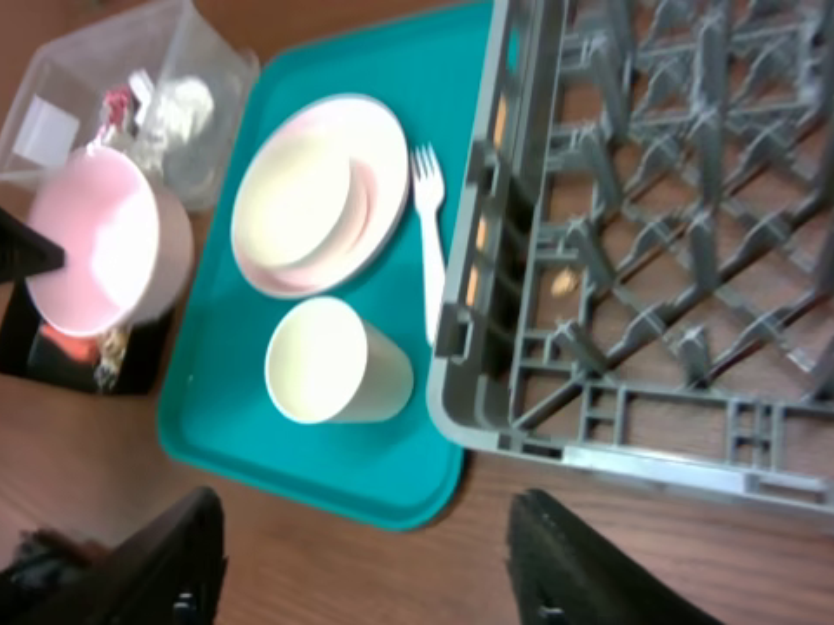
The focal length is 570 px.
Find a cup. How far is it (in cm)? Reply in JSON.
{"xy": [337, 365], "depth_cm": 33.7}
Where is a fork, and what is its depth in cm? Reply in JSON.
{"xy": [426, 165], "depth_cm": 44.1}
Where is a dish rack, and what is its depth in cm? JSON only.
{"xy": [704, 268], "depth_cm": 27.7}
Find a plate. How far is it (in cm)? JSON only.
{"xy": [348, 118], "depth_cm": 48.5}
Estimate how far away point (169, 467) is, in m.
0.512
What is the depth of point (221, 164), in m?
0.591
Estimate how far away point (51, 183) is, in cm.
37.8
